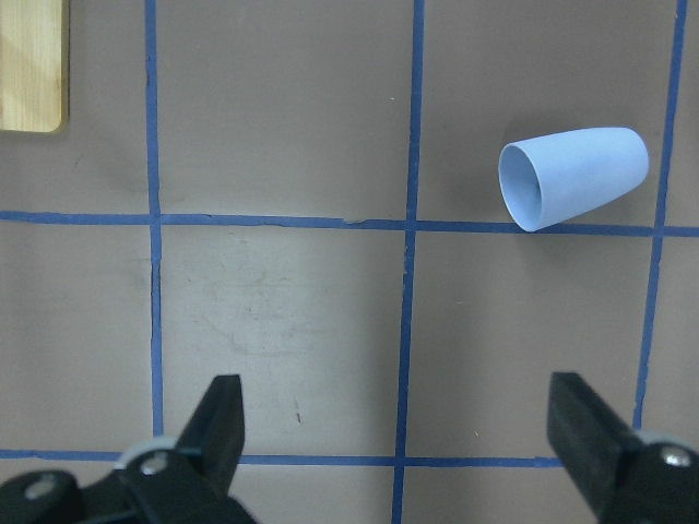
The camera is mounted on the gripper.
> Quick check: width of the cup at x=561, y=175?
6.8 centimeters.
